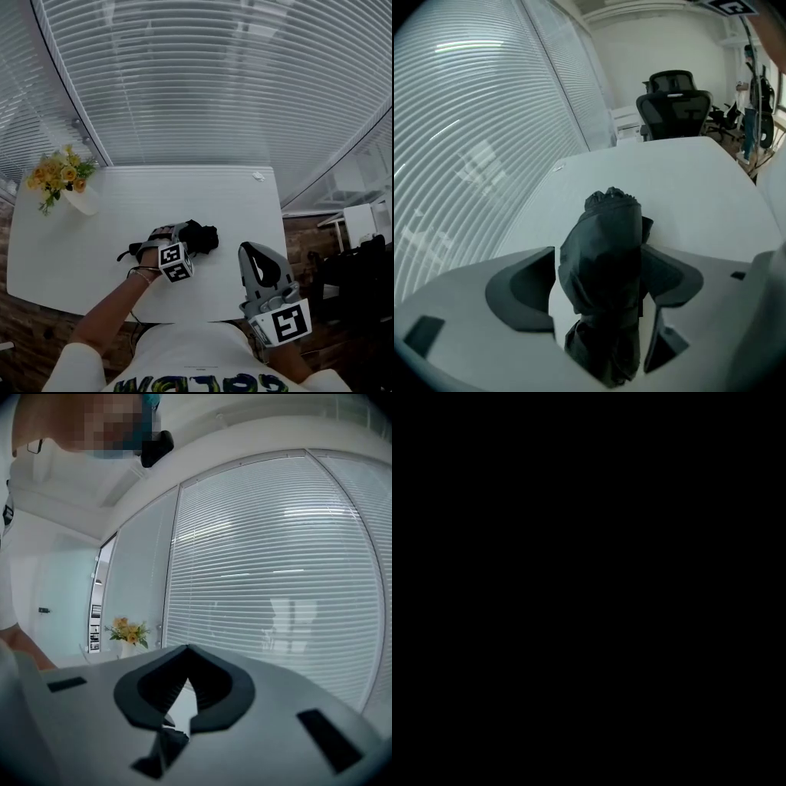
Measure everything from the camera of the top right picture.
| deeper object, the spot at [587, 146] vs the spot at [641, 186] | The spot at [587, 146]. |
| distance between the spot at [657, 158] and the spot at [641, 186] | 112 millimeters. |
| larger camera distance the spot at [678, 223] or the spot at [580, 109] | The spot at [580, 109]. |
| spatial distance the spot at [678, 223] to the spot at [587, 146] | 850 millimeters. |
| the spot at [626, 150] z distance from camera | 358 millimeters. |
